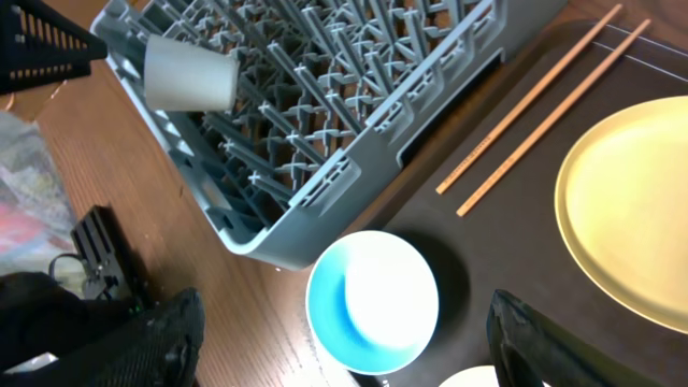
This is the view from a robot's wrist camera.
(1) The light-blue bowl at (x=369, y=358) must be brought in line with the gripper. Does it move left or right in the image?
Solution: left
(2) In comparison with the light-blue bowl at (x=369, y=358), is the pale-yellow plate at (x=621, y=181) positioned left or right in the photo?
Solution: right
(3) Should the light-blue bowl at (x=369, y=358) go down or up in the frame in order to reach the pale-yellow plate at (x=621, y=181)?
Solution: up
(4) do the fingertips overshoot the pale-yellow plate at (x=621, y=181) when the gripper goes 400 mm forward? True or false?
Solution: true
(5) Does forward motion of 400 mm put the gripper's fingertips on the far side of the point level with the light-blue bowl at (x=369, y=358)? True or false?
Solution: true
